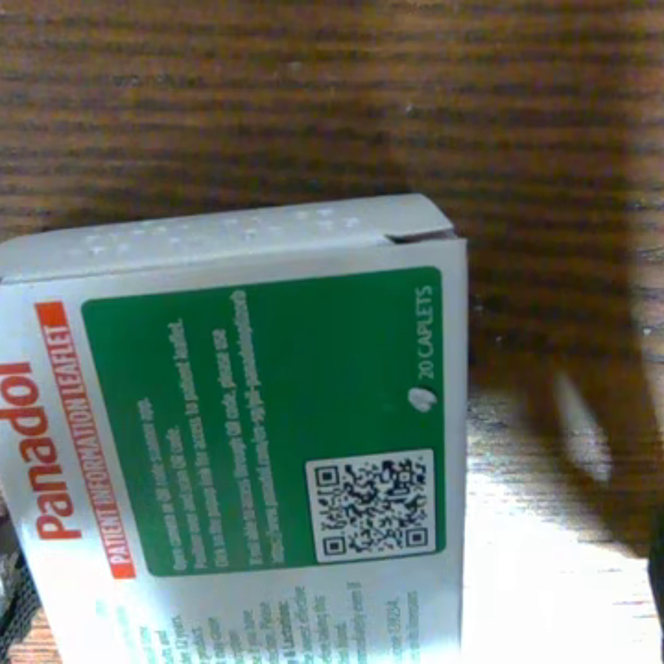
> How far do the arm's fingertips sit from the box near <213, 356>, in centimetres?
4.9 cm
